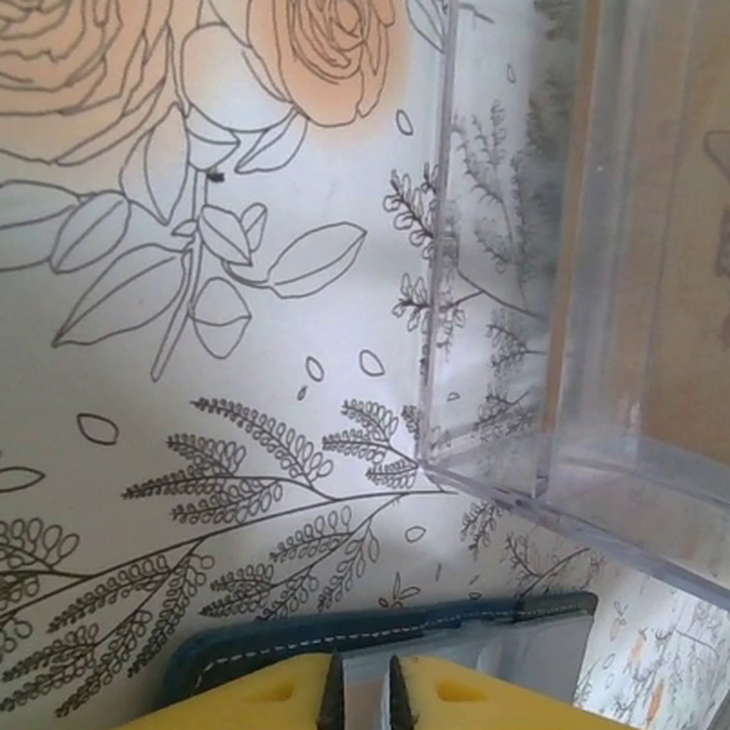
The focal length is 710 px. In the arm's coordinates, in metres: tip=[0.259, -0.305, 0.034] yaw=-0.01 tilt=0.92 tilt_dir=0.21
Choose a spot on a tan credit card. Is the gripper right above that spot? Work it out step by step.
Tan credit card: at (710, 212)
Going straight down, the gripper lands at: (270, 641)
Gap right in the picture ≈ 0.062 m
Gap up in the picture ≈ 0.060 m
Picture right, in the arm's axes = (cos(yaw), sin(yaw)) = (cos(-0.01), sin(-0.01)) = (1.000, -0.010)
Picture up, in the arm's axes = (-sin(yaw), cos(yaw)) = (0.010, 1.000)
Move = gap right × picture right + gap up × picture up = 0.062 × (1.000, -0.010) + 0.060 × (0.010, 1.000) = (0.063, 0.059) m
New position = tip + move = (0.259, -0.305) + (0.063, 0.059) = (0.322, -0.246) m
Length of the move = √(0.063² + 0.059²) = 0.086 m
Lined up (within 0.02 m)? 0.086 ≥ 0.02, so no
